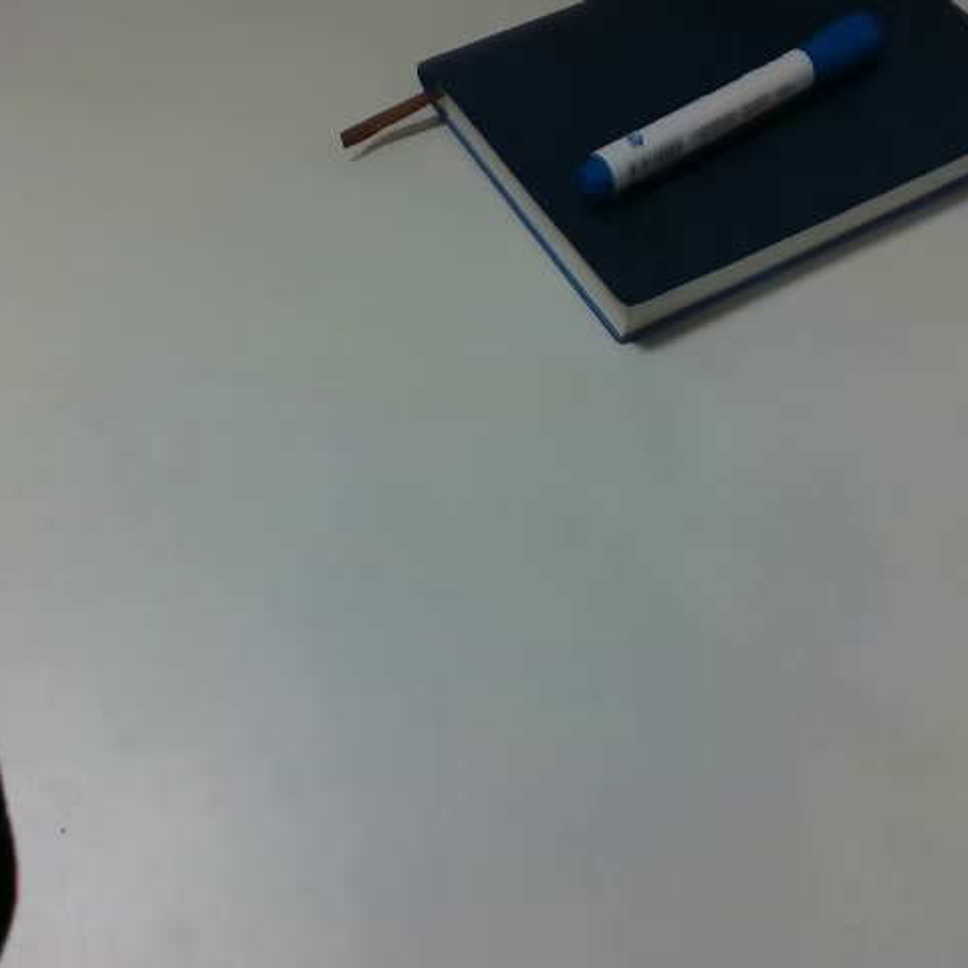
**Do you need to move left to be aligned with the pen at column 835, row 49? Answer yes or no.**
no

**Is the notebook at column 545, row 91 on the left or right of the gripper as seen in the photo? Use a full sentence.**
To grasp the notebook at column 545, row 91, the jaws have to slide right.

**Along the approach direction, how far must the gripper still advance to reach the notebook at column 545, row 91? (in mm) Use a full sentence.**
Moving straight along its axis, the tool tip reaches the level of the notebook at column 545, row 91 after 411 mm.

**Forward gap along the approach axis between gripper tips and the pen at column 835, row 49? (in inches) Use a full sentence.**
The gripper's remaining advance to be level with the pen at column 835, row 49 is 15.8 in.

